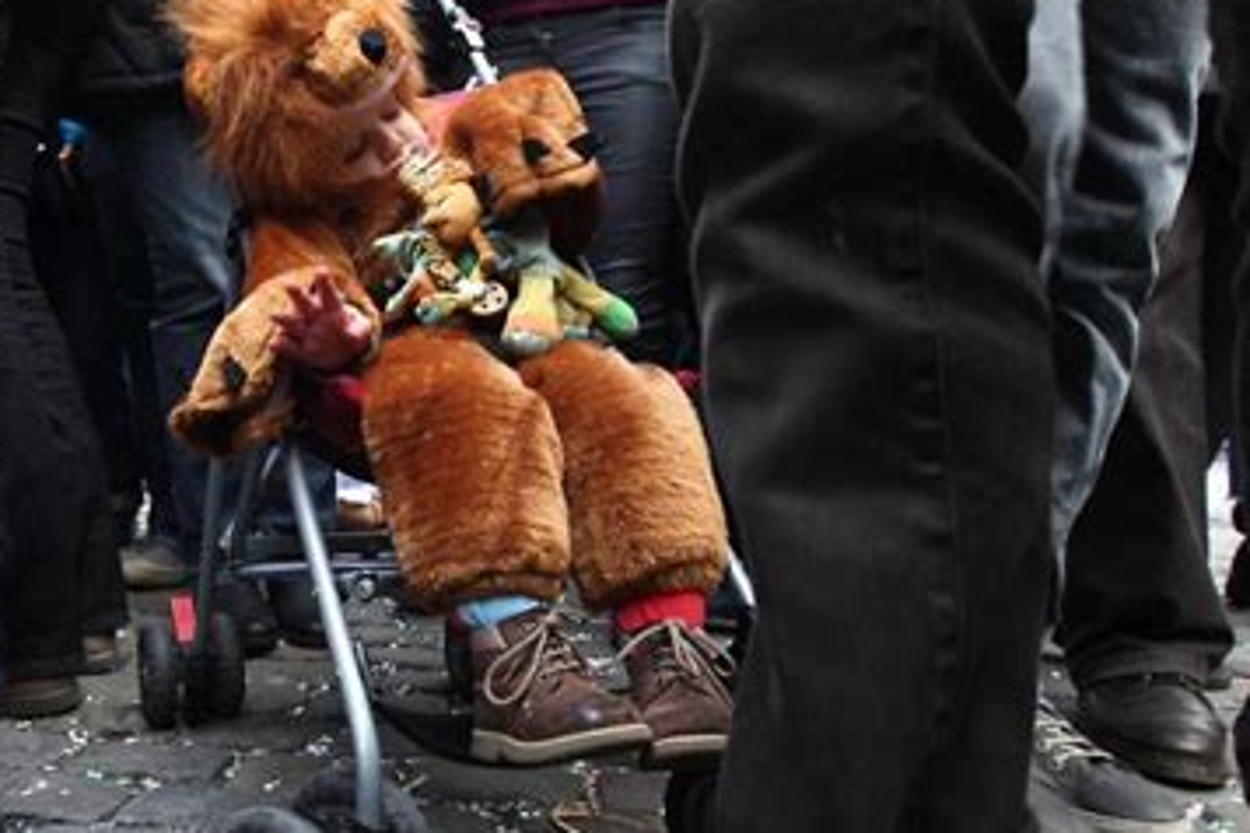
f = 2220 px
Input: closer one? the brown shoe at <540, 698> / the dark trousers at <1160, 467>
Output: The brown shoe is closer to the camera.
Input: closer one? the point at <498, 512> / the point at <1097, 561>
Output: The point at <498, 512> is closer to the camera.
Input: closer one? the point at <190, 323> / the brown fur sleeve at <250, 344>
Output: The brown fur sleeve at <250, 344> is closer to the camera.
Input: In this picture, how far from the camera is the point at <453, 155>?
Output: Approximately 2.05 m.
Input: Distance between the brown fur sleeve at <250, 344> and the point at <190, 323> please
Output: approx 0.84 m
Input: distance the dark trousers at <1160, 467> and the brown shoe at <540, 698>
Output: approx 0.79 m
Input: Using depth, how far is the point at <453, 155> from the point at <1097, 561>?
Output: Around 0.75 m, point to point.
